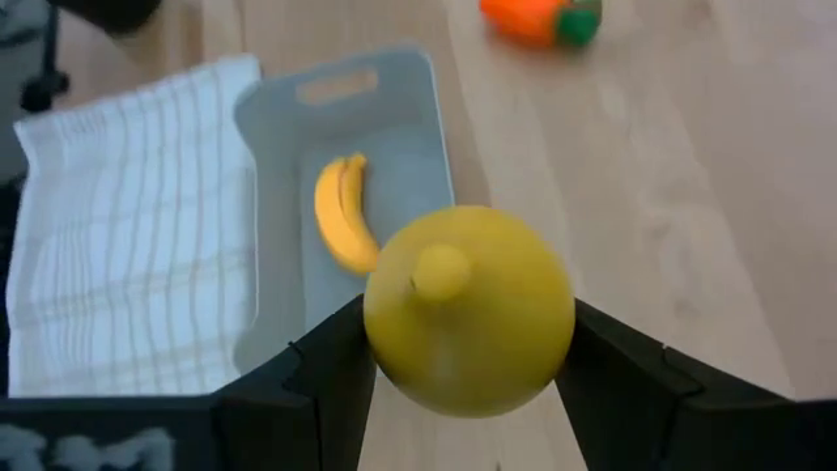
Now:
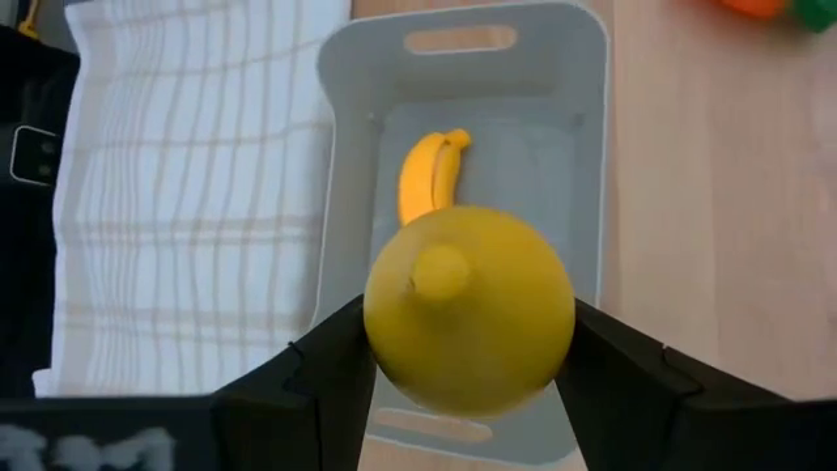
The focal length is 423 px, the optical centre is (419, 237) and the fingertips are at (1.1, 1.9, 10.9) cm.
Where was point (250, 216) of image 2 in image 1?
[195, 259]
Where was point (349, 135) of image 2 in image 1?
[270, 175]
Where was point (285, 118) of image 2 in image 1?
[217, 174]
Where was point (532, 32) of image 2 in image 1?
[387, 73]
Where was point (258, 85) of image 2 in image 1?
[192, 154]
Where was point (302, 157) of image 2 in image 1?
[234, 201]
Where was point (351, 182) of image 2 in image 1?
[277, 214]
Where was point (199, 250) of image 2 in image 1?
[151, 299]
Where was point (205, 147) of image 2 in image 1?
[150, 211]
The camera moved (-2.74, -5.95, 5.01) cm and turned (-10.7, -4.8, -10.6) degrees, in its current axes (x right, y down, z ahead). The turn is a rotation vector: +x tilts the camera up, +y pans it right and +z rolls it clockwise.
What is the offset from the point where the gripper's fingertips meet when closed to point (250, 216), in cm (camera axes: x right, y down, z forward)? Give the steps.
Same point in image 1: (195, 259)
Lens distortion: small
With the camera's turn undone = (195, 259) rotated by (10.7, 4.8, 10.6) degrees = (242, 143)
Parallax in y = 143 - 216 = -73 px
Pixels from centre = 143 - 237 = -94 px
Depth = (focal length × move down - pixels from centre × move ahead) / parallax = (423 × (-5.95) - (-94) × 5.01) / (-73) = (-2516.85 - (-470.94)) / (-73) = -2045.91 / (-73) = 28.0 cm
Right of the camera = (x - centre x) × depth / focal length = (250 - 419) × 28.0 / 423 = -11.2 cm
Down from the camera = (y - centre y) × depth / focal length = (216 - 237) × 28.0 / 423 = -1.4 cm
From the fingertips = (right, down, depth) - fingertips = (-11.2, -1.4, 28.0) - (1.1, 1.9, 10.9) = (-12.3, -3.3, 17.1) cm
Is that point where the fingertips would close? no
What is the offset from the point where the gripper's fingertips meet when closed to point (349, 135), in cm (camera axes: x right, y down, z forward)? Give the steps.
Same point in image 1: (270, 175)
Lens distortion: small
With the camera's turn undone = (270, 175) rotated by (10.7, 4.8, 10.6) degrees = (324, 70)
Parallax in y = 70 - 135 = -65 px
Pixels from centre = 70 - 237 = -167 px
Depth = (focal length × move down - pixels from centre × move ahead) / parallax = (423 × (-5.95) - (-167) × 5.01) / (-65) = (-2516.85 - (-836.67)) / (-65) = -1680.18 / (-65) = 25.8 cm
Right of the camera = (x - centre x) × depth / focal length = (349 - 419) × 25.8 / 423 = -4.3 cm
Down from the camera = (y - centre y) × depth / focal length = (135 - 237) × 25.8 / 423 = -6.2 cm
From the fingertips = (right, down, depth) - fingertips = (-4.3, -6.2, 25.8) - (1.1, 1.9, 10.9) = (-5.4, -8.1, 14.9) cm
Is that point where the fingertips would close? no
